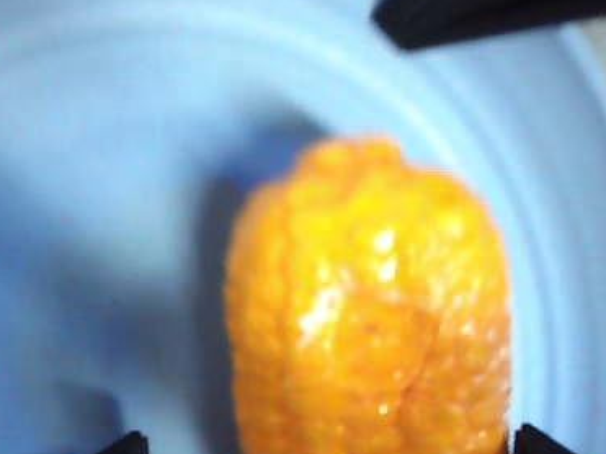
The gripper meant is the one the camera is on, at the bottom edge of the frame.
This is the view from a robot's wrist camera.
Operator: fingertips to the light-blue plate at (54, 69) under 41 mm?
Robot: no
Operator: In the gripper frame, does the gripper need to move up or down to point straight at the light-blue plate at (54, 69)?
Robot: up
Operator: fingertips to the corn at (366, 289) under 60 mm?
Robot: yes
